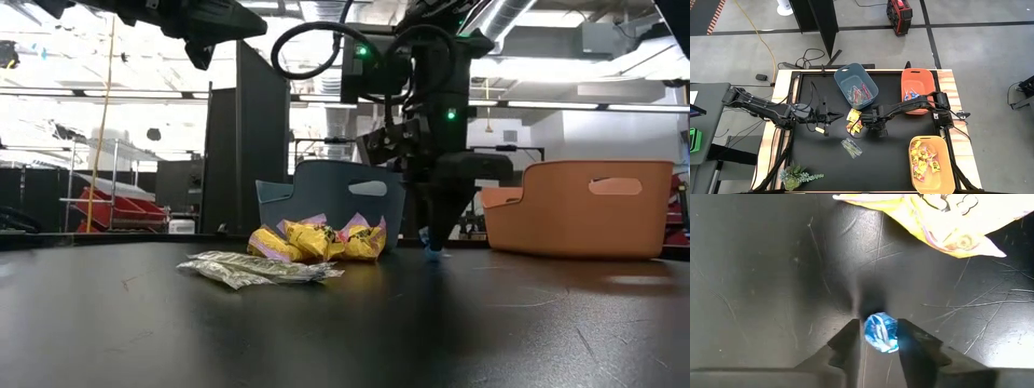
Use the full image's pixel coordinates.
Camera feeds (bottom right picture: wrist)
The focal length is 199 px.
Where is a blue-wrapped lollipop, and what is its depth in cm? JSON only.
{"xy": [881, 333], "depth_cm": 10.1}
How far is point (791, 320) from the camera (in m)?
0.111
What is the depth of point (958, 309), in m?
0.130
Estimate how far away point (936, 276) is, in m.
0.119
